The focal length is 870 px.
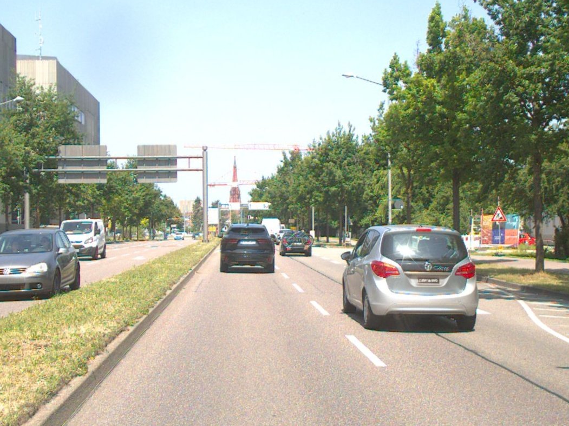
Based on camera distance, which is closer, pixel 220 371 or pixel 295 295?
pixel 220 371

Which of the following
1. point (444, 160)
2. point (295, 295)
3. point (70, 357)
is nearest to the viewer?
point (70, 357)

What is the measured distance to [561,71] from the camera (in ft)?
80.7

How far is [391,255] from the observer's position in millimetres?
12780

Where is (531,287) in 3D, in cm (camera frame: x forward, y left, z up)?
(2292, -644, -187)

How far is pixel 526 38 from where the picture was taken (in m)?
27.2

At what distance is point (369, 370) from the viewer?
9.60 meters

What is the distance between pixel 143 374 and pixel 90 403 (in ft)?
5.30

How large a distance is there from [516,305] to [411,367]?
8.78 meters

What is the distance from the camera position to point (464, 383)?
8880 mm

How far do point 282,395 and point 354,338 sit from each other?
4397 mm

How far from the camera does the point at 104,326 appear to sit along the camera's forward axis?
36.5 ft

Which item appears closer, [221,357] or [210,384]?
[210,384]

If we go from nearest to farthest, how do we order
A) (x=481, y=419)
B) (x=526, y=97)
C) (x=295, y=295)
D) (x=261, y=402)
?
1. (x=481, y=419)
2. (x=261, y=402)
3. (x=295, y=295)
4. (x=526, y=97)

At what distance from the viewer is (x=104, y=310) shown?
13.2 m

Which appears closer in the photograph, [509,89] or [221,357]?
[221,357]

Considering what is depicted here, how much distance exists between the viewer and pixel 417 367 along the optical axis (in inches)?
384

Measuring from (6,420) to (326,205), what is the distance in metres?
72.8

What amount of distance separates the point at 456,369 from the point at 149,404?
3.68 metres

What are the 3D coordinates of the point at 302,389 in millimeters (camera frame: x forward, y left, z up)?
(8373, -169, -1619)

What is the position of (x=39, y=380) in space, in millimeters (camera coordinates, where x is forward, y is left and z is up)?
(7334, 2077, -1353)

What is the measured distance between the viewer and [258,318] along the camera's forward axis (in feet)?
49.3

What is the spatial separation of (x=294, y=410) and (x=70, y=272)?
13356 millimetres
